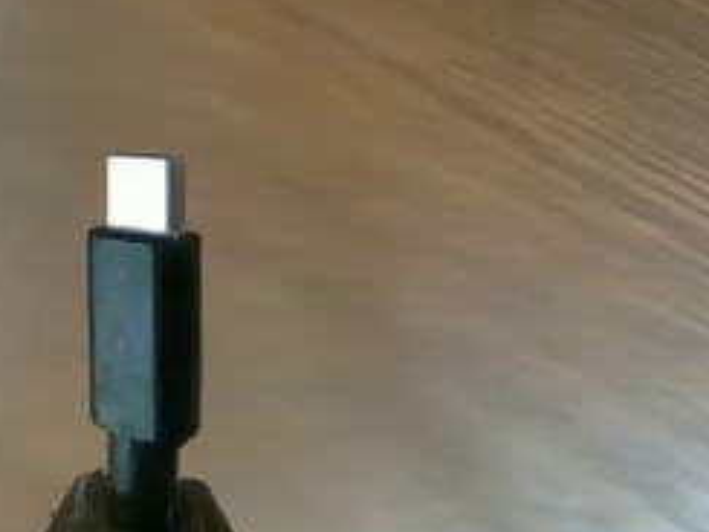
**Question:** Determine whether the spot at pixel <357, 10> or the spot at pixel <316, 388> is closer to the camera.
**Answer:** the spot at pixel <357, 10>

**Question:** What's the 3D distance the spot at pixel <684, 310> to the spot at pixel <334, 319>?
**Answer:** 5.5 cm

**Question:** How far is it from the spot at pixel <149, 117> over to the spot at pixel <374, 36>?
**Answer:** 4.2 cm

**Question:** In this picture, how far from the camera is the spot at pixel <149, 117>?
**Answer:** 16.3 cm

**Question:** Measure the straight-line distance from the spot at pixel <108, 96> to the spot at pixel <357, 10>.
**Answer:** 4.7 cm

**Question:** How far from the camera would you say the spot at pixel <374, 36> is?
**Answer:** 15.2 cm

**Question:** The spot at pixel <684, 310> is less than 28 cm from camera, true?
**Answer:** yes

